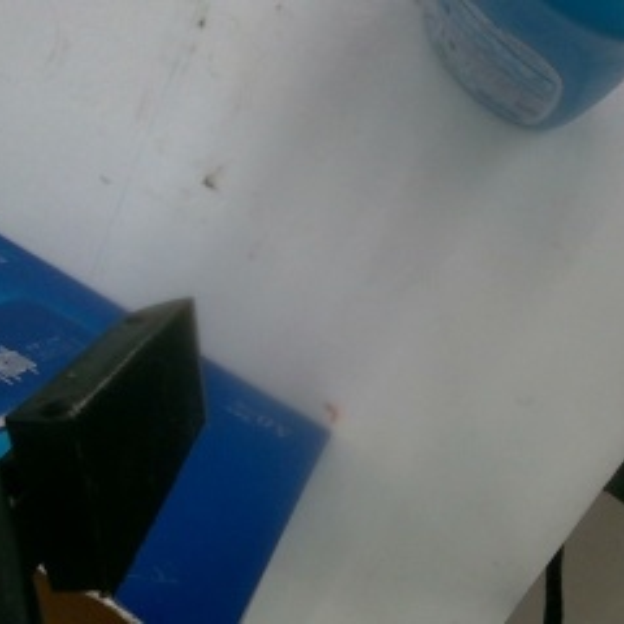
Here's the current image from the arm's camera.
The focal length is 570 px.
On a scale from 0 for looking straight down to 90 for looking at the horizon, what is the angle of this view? 17 degrees.
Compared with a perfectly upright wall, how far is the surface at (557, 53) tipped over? 1 degree.
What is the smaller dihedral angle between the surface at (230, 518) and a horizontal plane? 88 degrees.
